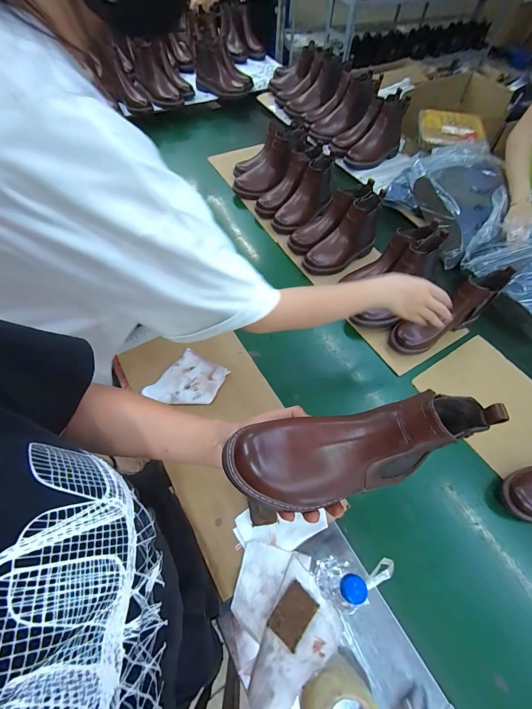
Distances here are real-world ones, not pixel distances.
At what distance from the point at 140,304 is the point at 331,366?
1.531 feet

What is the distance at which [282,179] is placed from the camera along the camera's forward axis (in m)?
0.937

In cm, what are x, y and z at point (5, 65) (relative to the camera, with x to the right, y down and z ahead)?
(-22.3, -24.7, 26.1)

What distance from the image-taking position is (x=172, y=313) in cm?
43.8

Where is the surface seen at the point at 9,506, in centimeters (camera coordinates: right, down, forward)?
(-14.6, 8.7, 17.4)

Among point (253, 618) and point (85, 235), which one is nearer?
point (85, 235)

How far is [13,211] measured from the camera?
322 mm

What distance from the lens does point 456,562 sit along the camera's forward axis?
0.510 meters

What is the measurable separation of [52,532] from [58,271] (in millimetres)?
315

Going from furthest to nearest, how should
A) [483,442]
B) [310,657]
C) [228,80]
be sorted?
[228,80] > [483,442] > [310,657]

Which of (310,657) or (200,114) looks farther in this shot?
(200,114)

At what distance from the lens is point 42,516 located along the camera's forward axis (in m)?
0.183

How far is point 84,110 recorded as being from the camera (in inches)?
11.08

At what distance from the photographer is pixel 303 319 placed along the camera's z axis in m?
0.517

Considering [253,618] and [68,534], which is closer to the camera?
[68,534]

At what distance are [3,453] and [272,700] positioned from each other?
0.460 m

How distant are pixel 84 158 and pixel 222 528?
534mm

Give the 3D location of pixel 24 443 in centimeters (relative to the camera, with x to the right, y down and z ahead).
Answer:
(-16.2, 6.0, 20.5)

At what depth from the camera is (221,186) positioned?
100.8cm

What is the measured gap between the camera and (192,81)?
1.286 meters

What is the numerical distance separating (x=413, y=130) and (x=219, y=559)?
86.73 inches

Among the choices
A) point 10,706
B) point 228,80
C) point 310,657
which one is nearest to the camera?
point 10,706

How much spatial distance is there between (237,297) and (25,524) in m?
0.320
